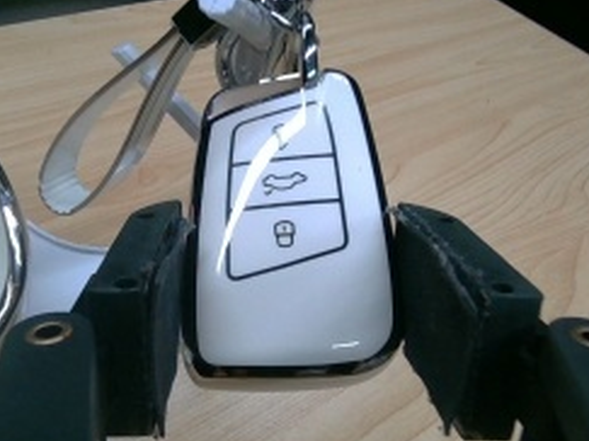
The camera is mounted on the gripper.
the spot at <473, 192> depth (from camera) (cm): 33.4
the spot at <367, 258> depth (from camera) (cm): 9.3
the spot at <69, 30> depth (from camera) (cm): 35.8
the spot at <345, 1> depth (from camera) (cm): 47.6
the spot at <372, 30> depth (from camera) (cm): 44.9
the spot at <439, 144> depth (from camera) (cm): 36.1
